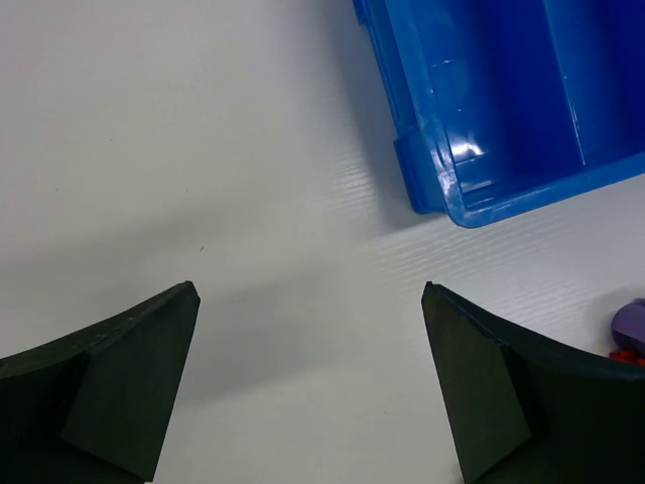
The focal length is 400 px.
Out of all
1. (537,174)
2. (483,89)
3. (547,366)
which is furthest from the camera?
(483,89)

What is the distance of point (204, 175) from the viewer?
0.872 feet

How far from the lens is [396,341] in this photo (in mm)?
287

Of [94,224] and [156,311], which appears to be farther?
[94,224]

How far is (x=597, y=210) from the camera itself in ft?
0.942

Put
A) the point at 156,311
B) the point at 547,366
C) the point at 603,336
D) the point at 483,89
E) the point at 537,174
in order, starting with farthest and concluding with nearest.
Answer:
1. the point at 603,336
2. the point at 483,89
3. the point at 537,174
4. the point at 156,311
5. the point at 547,366

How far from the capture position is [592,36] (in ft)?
0.885

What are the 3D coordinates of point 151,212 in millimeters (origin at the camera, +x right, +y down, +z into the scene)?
(-118, -20, 266)

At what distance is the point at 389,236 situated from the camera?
0.279 metres

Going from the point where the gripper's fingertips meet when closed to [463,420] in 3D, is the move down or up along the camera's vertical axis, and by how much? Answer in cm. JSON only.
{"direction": "down", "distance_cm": 3.1}

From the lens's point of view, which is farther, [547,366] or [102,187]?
[102,187]

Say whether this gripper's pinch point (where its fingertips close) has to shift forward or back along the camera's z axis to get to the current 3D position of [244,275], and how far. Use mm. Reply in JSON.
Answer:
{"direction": "forward", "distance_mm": 126}

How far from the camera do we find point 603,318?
0.296m

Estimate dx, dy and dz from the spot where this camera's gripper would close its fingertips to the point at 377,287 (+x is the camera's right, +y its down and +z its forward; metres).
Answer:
(0.043, 0.014, 0.133)

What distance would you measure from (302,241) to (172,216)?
0.294 feet

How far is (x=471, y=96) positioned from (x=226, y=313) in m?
0.226

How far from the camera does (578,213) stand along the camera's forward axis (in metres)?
0.286

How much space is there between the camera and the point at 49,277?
0.871 ft

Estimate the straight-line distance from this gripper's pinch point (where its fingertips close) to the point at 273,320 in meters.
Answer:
0.138

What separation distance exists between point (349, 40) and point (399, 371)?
0.769ft

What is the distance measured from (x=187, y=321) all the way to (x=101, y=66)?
0.203 m

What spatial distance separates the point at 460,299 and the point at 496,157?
0.188 meters

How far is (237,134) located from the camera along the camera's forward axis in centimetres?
26.5

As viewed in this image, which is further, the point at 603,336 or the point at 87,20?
the point at 603,336

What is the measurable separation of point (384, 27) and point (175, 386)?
0.635 feet

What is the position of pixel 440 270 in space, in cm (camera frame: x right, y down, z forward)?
(8.2, 2.0, 28.4)

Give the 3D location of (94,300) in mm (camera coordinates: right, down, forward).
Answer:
(-160, 40, 270)
